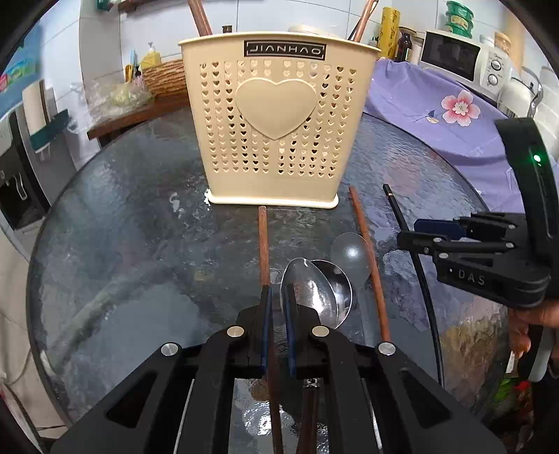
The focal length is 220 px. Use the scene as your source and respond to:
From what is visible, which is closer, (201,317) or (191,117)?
(201,317)

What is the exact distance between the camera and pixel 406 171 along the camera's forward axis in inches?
11.26

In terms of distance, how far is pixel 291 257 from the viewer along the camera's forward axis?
0.174 m

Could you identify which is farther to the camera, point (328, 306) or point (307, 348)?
point (328, 306)

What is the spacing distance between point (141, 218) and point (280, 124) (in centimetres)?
16.8

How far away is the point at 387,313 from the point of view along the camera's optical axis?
0.467ft

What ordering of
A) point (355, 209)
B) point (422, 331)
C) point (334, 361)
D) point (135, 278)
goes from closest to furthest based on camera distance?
point (334, 361) → point (422, 331) → point (135, 278) → point (355, 209)

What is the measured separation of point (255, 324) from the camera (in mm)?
86

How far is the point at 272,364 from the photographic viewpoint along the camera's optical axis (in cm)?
11.8

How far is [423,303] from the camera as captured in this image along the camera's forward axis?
0.481ft

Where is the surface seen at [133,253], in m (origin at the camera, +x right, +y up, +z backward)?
(-0.135, -0.017, -0.166)

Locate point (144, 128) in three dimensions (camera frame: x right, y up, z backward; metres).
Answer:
(-0.311, 0.247, -0.380)

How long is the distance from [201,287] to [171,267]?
0.034 meters

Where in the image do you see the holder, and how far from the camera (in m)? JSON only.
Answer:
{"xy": [276, 115], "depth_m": 0.139}

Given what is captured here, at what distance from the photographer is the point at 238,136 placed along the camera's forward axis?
0.154m

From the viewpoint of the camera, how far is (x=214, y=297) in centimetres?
14.7

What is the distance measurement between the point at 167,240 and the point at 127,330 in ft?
0.295

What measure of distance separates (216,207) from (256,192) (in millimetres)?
44

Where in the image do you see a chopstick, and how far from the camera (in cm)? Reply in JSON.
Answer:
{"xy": [263, 241], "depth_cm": 18.3}
